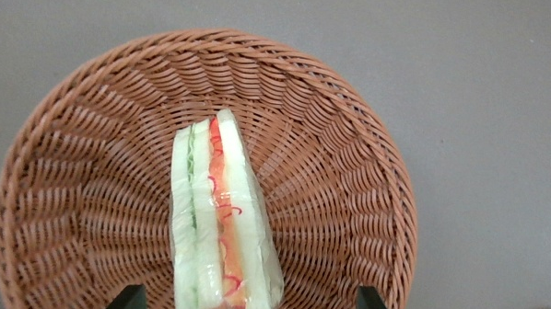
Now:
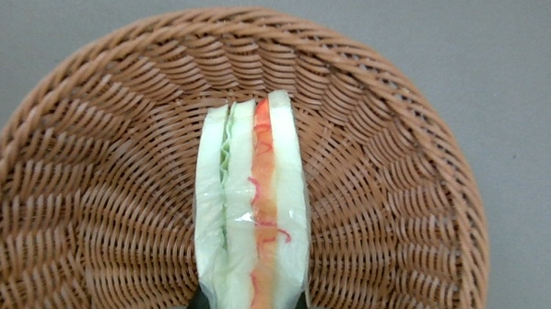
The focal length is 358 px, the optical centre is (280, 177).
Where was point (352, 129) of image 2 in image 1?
[308, 123]
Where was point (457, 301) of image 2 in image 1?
[395, 256]
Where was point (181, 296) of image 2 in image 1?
[171, 270]
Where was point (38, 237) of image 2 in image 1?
[47, 224]
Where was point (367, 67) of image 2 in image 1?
[314, 73]
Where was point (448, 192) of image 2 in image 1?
[382, 169]
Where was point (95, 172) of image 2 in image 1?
[94, 168]
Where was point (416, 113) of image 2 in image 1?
[355, 108]
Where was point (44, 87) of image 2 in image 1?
[54, 97]
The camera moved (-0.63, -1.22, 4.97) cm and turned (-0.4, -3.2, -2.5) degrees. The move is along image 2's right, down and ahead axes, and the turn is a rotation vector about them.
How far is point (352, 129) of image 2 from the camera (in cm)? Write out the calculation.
Same point in image 1: (308, 123)
Lens distortion: small
Corrected for the turn = (308, 123) rotated by (0.4, 3.2, 2.5) degrees = (331, 122)
Shift in x = 331 - 352 = -21 px
Pixels from centre = 331 - 280 = 51 px
Depth = (focal length * move right - pixels from centre * move ahead) / shift = (358 * (-0.63) - 51 * 4.97) / (-21) = (-225.54 - 253.47) / (-21) = -479.01 / (-21) = 22.8 cm
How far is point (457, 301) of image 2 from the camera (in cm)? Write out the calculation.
Same point in image 1: (395, 256)
Lens distortion: small
Corrected for the turn = (395, 256) rotated by (0.4, 3.2, 2.5) degrees = (414, 260)
Shift in x = 414 - 457 = -43 px
Pixels from centre = 414 - 280 = 134 px
Depth = (focal length * move right - pixels from centre * move ahead) / shift = (358 * (-0.63) - 134 * 4.97) / (-43) = (-225.54 - 665.98) / (-43) = -891.52 / (-43) = 20.7 cm
